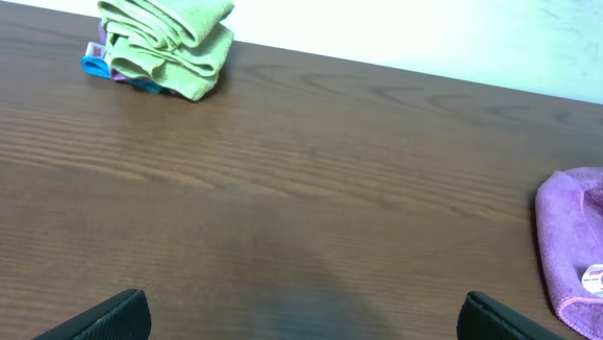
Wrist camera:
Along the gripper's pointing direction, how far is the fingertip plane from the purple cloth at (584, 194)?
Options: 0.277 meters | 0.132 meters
0.277 meters
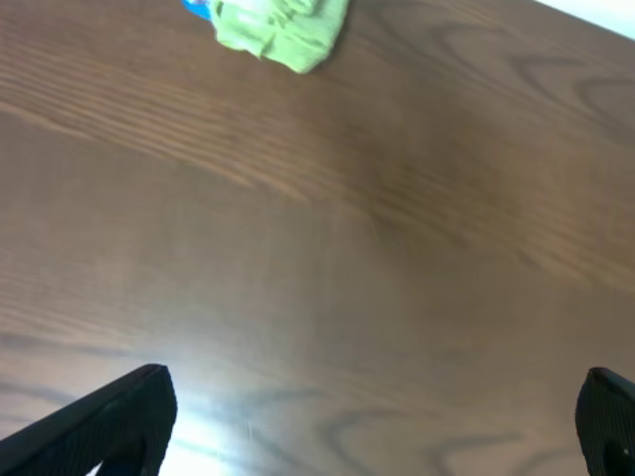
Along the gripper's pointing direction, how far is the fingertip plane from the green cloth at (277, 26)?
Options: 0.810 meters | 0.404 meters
0.404 meters
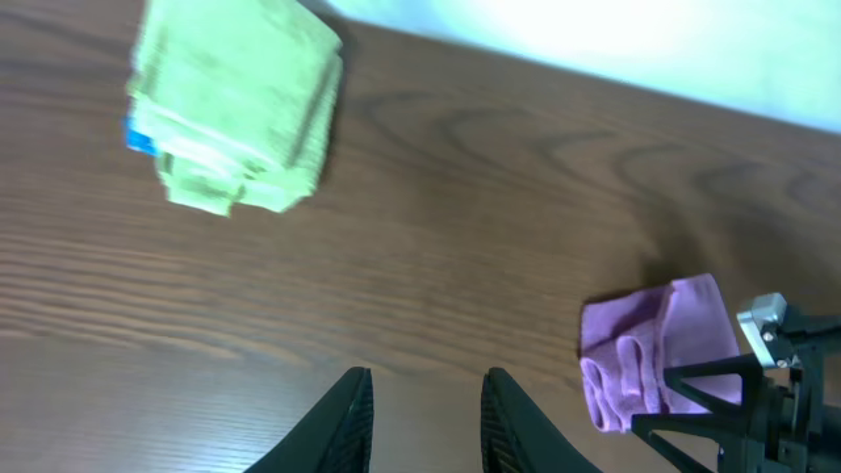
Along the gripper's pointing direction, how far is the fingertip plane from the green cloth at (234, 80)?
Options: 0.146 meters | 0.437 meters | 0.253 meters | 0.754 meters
0.253 meters
